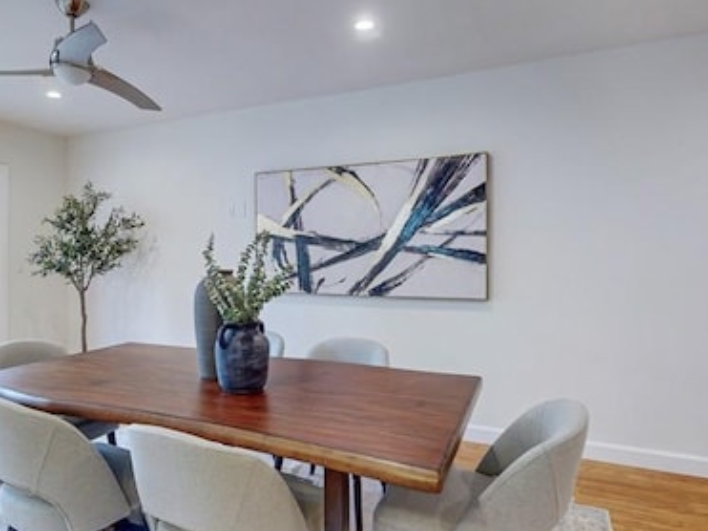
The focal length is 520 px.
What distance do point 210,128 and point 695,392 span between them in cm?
386

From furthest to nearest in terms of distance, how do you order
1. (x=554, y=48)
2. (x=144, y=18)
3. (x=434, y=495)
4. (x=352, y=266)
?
(x=352, y=266)
(x=554, y=48)
(x=144, y=18)
(x=434, y=495)

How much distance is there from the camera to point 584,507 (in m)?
2.74

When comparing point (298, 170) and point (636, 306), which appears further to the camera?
point (298, 170)

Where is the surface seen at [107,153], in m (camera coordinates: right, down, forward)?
(-2.43, -1.10, 4.83)

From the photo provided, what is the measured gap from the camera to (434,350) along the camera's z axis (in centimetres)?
367

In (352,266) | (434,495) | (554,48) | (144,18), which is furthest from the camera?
(352,266)

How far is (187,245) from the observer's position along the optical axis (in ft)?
14.7

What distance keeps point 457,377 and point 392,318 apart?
4.99 ft

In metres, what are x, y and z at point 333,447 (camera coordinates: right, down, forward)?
(-0.06, 0.48, 1.38)

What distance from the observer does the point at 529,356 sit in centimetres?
346

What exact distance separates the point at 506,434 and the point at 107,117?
410 cm

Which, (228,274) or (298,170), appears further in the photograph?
(298,170)

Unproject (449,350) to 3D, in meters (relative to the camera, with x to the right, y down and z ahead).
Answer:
(0.63, 0.57, 3.63)

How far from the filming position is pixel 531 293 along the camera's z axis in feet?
11.3

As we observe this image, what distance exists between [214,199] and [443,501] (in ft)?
10.9

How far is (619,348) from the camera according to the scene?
3.27 m

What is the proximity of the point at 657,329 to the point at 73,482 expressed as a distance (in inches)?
122

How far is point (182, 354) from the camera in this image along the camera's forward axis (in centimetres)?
263

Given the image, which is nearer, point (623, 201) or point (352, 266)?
point (623, 201)

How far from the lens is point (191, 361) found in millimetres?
2444

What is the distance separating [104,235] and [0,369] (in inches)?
87.3

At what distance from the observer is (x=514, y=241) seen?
136 inches
